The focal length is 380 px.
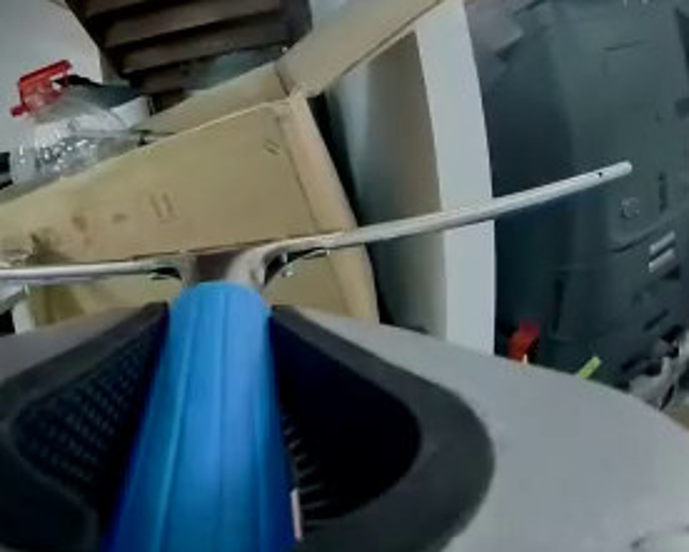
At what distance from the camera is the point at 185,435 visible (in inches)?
3.07

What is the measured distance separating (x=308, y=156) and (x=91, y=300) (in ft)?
1.14

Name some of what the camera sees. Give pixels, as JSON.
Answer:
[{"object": "squeegee blade", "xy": [420, 226]}]

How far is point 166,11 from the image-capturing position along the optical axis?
63.10 inches

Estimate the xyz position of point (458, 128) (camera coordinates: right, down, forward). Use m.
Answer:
(0.196, -0.226, 0.605)

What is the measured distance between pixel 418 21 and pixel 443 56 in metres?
0.30

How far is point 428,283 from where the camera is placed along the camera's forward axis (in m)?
0.82

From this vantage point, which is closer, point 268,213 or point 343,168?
point 268,213

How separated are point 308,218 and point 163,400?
32.1 centimetres

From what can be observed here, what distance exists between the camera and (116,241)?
394mm

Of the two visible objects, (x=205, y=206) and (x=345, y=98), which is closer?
(x=205, y=206)

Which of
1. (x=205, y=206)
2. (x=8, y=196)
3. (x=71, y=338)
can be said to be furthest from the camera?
(x=8, y=196)

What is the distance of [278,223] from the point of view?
1.285ft

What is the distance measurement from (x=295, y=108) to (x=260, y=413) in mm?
313

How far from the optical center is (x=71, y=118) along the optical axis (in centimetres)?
48.3

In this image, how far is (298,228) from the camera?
1.304 ft

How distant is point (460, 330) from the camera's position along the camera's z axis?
752 mm

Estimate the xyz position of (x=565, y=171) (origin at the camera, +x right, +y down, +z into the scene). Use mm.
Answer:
(437, -169, 719)
